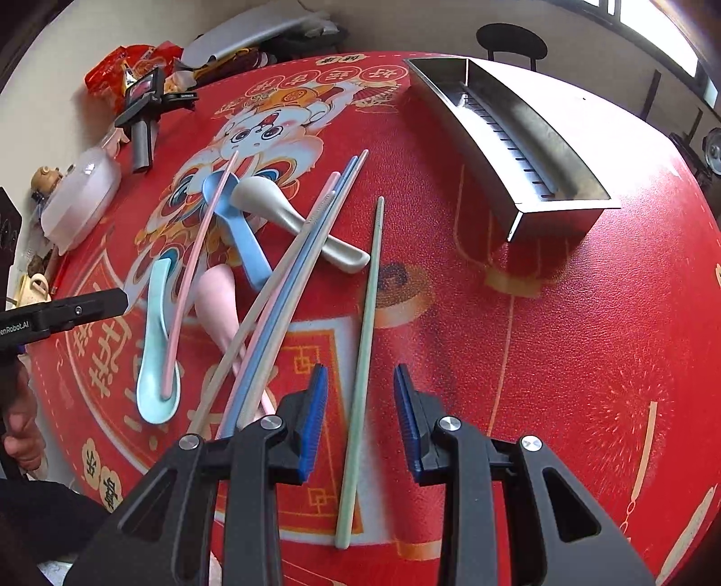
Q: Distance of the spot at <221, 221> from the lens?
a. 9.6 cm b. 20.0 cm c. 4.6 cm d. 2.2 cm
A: b. 20.0 cm
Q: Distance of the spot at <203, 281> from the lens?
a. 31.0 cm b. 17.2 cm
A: b. 17.2 cm
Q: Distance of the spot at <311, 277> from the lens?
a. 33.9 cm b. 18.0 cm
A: b. 18.0 cm
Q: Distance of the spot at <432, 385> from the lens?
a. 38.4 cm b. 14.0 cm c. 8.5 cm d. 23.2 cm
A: b. 14.0 cm
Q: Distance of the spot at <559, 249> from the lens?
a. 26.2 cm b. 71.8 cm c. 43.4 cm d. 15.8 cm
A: d. 15.8 cm
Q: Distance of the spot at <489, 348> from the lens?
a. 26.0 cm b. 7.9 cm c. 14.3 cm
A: c. 14.3 cm
